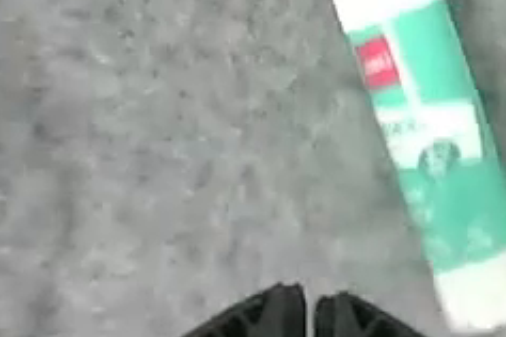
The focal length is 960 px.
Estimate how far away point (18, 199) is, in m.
0.184
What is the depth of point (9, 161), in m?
0.183
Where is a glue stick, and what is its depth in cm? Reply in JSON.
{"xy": [423, 109], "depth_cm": 17.4}
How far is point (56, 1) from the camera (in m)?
0.183
